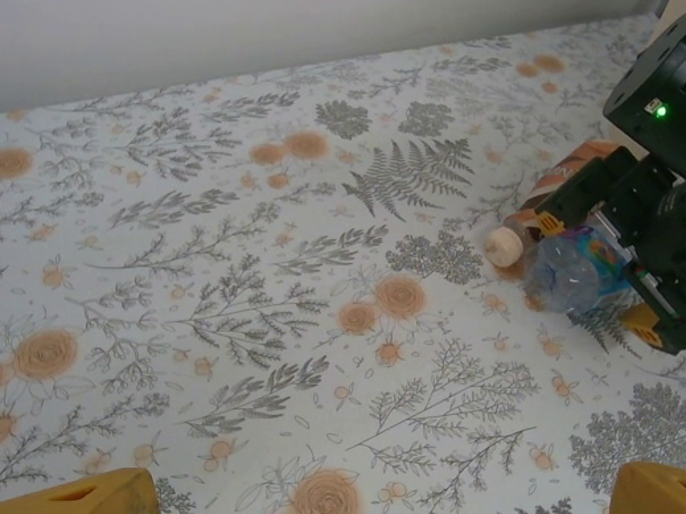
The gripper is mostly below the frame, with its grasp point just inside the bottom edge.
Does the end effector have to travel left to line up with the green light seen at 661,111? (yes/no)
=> no
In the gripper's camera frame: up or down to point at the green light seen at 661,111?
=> up
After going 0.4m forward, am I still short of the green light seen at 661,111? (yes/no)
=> no
